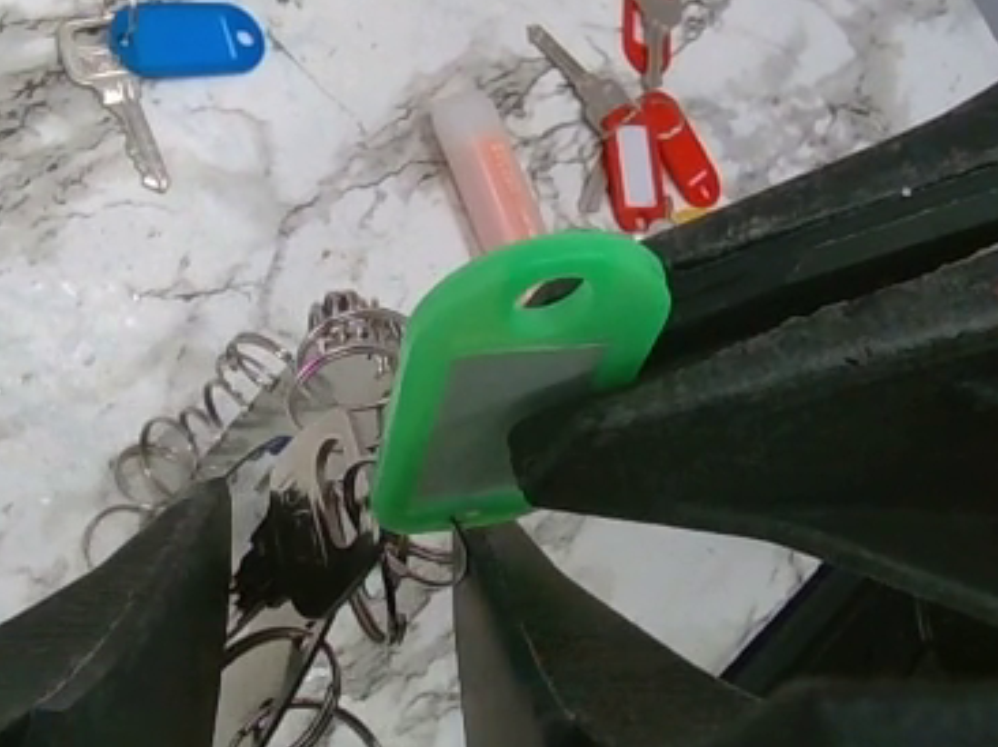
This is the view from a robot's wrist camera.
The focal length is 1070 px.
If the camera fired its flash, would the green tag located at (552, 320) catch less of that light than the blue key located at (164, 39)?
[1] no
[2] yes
1
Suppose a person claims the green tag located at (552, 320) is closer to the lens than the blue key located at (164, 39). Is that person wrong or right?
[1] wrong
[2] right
2
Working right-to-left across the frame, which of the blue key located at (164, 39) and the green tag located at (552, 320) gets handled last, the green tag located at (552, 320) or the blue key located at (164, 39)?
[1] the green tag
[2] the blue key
2
